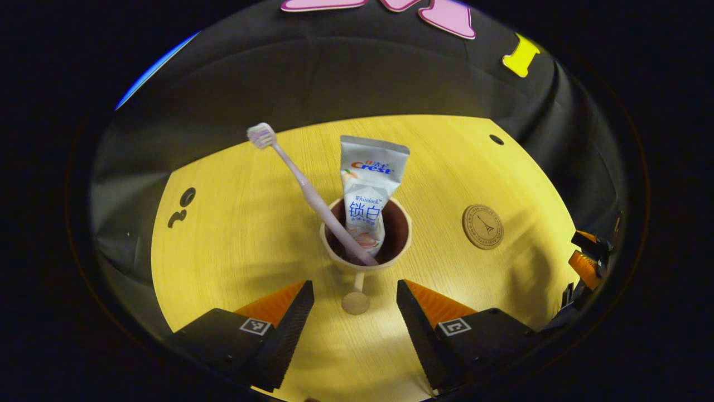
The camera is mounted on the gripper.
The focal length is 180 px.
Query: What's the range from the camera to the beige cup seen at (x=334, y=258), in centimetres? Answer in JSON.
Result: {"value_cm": 12.9}
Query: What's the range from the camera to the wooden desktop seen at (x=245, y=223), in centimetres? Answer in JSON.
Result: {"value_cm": 24.1}
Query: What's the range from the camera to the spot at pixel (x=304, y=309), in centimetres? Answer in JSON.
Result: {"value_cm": 11.0}
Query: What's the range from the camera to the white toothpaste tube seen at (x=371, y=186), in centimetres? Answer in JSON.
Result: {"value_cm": 12.7}
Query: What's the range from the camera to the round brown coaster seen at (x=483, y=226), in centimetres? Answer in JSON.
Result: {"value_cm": 24.6}
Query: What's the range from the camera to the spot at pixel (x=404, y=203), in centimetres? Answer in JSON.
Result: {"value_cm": 27.1}
